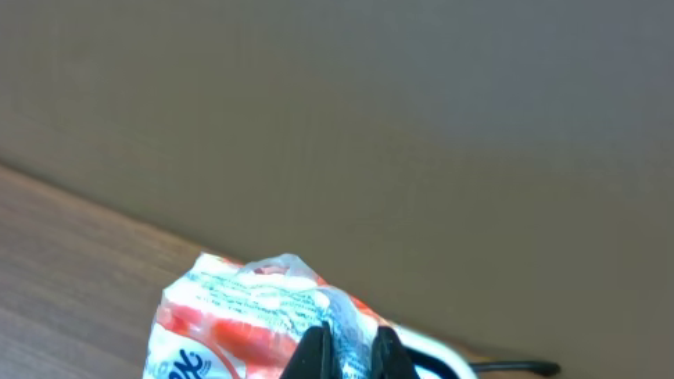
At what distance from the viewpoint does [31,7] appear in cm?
27.1

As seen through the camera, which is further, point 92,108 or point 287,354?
point 92,108

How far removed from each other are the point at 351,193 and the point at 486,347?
130 mm

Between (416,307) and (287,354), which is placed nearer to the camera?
(287,354)

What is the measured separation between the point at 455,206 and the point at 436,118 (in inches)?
1.95

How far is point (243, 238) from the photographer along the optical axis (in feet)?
0.995

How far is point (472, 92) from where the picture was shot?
204 mm

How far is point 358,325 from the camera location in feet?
0.313

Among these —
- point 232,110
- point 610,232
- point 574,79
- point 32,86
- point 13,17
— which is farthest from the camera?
point 32,86

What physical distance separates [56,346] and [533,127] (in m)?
0.269

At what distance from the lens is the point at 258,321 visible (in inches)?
4.07

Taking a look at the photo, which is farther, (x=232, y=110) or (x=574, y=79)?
(x=232, y=110)

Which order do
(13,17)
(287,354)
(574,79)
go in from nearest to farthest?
(287,354) < (574,79) < (13,17)

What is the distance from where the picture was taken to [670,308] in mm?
222

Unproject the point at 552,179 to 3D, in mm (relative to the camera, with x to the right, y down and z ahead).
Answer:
(103, -5, 210)

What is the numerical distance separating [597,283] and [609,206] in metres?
0.047

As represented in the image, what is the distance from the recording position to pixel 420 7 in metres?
0.193

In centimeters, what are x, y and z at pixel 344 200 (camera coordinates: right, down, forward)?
(0.5, 0.6, 25.9)

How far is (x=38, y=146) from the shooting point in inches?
13.06

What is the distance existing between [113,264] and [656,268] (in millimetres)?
315

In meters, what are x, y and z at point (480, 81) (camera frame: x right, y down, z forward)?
(0.065, -0.049, 0.200)

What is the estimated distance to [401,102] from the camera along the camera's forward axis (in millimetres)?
218

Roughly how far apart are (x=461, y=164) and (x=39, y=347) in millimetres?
241
